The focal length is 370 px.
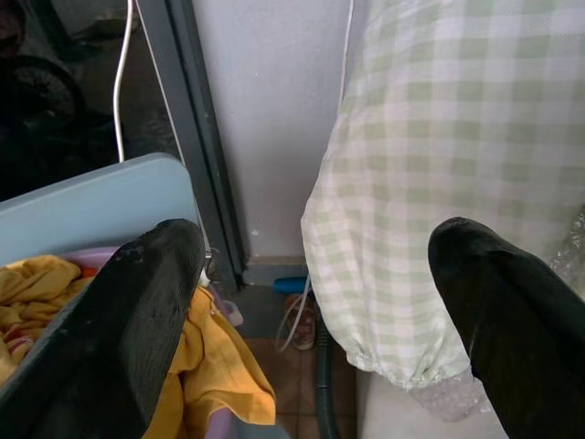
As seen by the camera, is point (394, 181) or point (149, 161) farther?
point (149, 161)

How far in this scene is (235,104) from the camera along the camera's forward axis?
2.662 ft

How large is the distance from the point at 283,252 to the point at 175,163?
60.1 centimetres

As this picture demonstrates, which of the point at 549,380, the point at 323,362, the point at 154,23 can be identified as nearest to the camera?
the point at 549,380

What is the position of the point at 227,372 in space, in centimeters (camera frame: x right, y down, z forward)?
(-5.4, 12.1, 28.7)

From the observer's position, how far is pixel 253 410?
0.280m

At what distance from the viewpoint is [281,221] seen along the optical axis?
38.43 inches

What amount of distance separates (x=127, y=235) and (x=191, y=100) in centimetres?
40.0

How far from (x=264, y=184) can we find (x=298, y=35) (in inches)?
13.65

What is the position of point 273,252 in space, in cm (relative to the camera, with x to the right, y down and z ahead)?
(-6.4, 10.0, 104.3)

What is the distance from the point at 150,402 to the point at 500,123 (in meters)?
0.214

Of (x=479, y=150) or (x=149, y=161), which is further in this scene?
(x=149, y=161)

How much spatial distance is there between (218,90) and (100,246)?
467 mm

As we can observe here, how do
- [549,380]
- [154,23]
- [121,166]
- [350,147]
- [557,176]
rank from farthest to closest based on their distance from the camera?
[154,23] > [121,166] > [350,147] > [557,176] > [549,380]

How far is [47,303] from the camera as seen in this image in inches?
13.99

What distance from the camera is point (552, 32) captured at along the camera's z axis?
186 mm

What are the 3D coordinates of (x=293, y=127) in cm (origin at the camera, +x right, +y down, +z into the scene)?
(-0.6, -20.1, 83.5)

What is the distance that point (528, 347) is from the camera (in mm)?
64

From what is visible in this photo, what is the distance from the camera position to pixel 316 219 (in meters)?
0.300

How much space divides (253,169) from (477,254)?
838 mm

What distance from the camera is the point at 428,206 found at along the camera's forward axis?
237mm

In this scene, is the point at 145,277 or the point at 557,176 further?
the point at 557,176

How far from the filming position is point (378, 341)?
0.307 m
